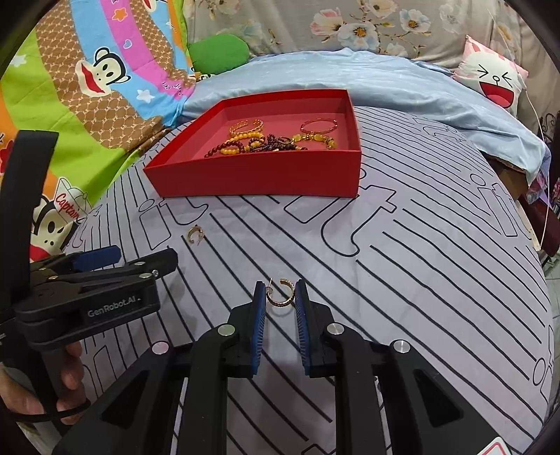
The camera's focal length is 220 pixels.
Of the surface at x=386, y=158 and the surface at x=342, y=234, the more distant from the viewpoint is the surface at x=386, y=158.
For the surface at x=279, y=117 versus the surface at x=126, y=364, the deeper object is the surface at x=279, y=117.
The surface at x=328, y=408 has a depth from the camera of 9.6 cm.
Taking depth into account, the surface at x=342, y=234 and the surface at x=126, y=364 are 21.4 cm apart.
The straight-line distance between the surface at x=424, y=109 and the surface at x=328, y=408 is 56.3 cm.
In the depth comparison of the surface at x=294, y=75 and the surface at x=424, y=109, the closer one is the surface at x=424, y=109.
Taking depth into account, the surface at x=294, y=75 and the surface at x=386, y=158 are 44.9 cm apart.
